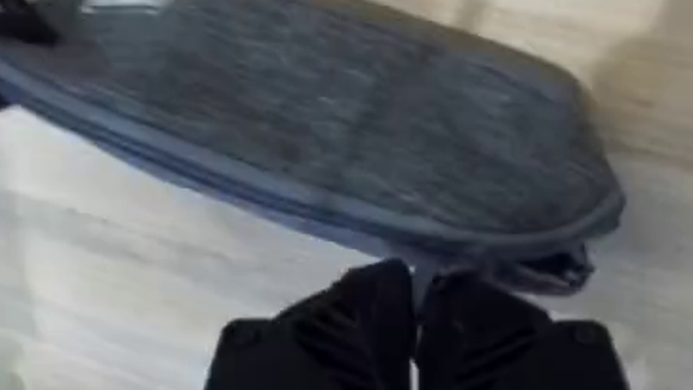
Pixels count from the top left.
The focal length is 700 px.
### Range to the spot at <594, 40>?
Looks like 24.8 centimetres.

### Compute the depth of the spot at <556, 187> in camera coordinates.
The camera is 22.0 centimetres from the spot at <556, 187>.

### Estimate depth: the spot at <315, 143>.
The depth is 21.8 centimetres.

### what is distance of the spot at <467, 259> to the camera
I'd say 21.5 centimetres.

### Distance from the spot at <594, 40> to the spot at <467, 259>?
Approximately 9.8 centimetres.

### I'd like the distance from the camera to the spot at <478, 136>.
Its depth is about 22.1 centimetres.

